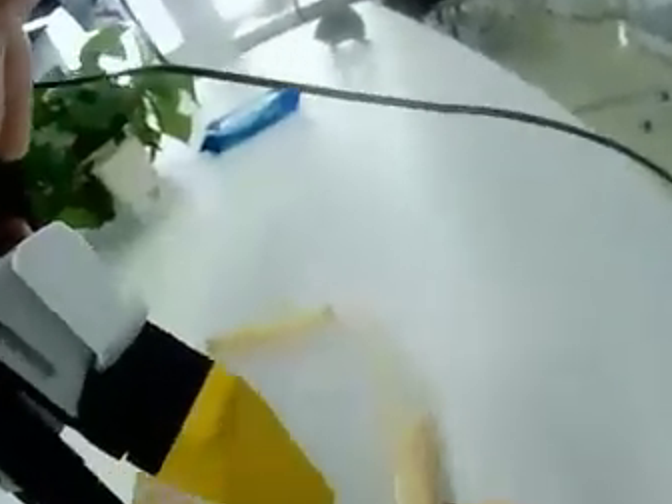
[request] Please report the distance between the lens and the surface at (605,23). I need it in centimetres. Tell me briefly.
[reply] Estimated at 256.7 centimeters.
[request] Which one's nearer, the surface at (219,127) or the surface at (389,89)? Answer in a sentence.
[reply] The surface at (389,89) is nearer the lens.
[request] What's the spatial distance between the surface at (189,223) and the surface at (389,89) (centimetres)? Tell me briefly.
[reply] Around 31.4 centimeters, point to point.
